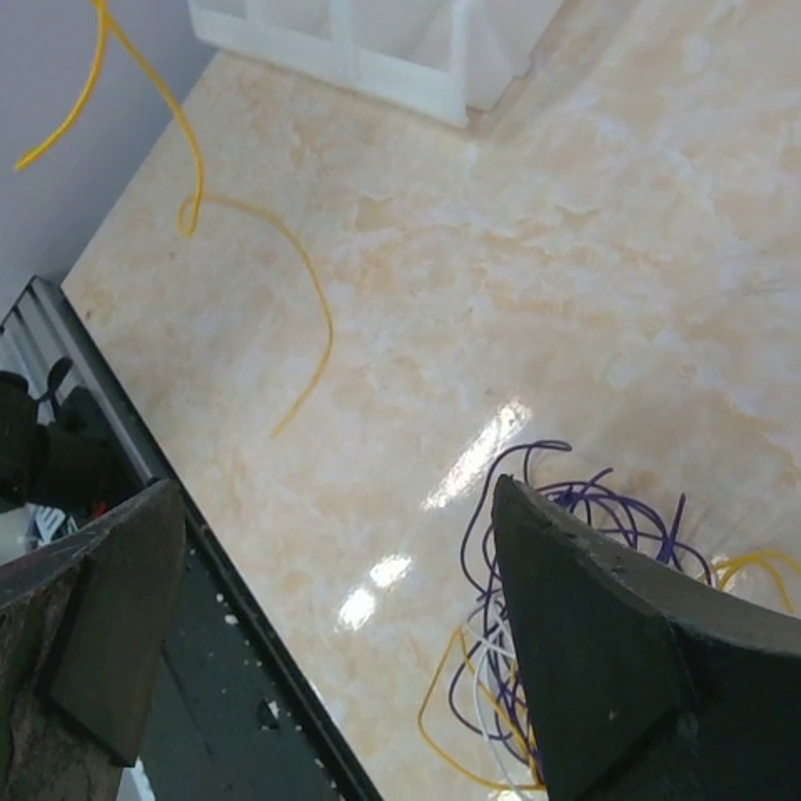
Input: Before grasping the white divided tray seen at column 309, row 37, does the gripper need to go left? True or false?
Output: True
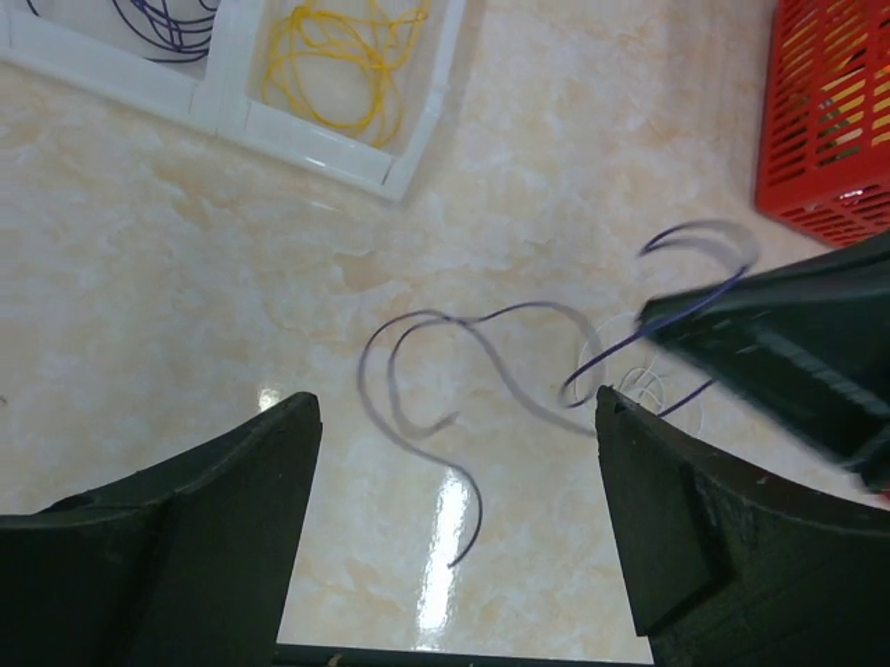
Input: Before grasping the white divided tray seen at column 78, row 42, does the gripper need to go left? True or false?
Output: True
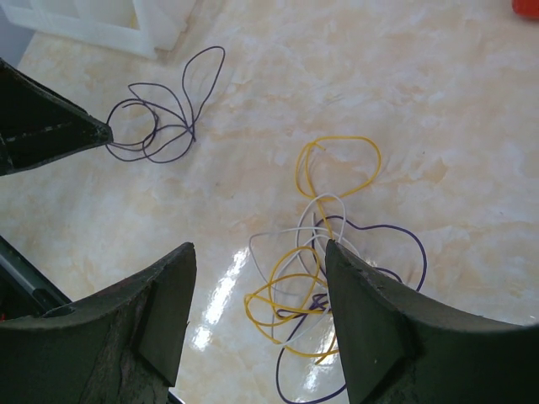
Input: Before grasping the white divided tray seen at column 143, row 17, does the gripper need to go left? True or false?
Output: True
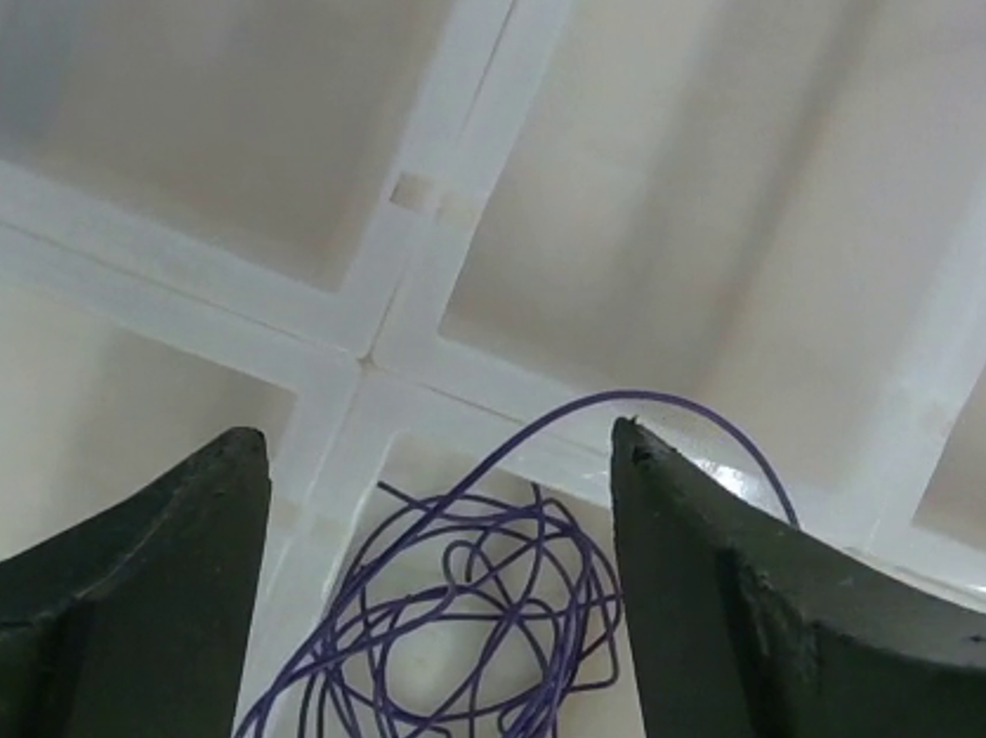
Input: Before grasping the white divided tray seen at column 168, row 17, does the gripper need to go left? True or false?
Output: True
